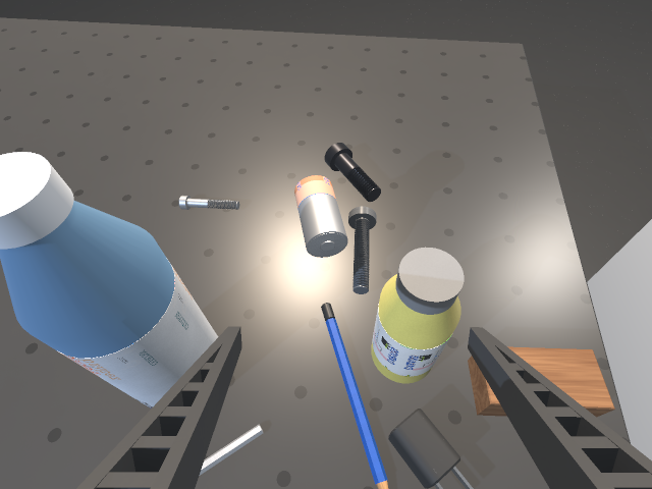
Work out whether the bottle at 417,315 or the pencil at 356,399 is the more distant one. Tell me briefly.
The pencil, by depth.
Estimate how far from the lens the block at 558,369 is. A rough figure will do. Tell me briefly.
Estimated at 224 mm.
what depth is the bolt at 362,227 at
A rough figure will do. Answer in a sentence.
That's 304 mm.
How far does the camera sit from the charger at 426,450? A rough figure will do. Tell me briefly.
203 mm, roughly.
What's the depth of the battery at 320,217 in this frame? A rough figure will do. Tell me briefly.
Depth: 291 mm.
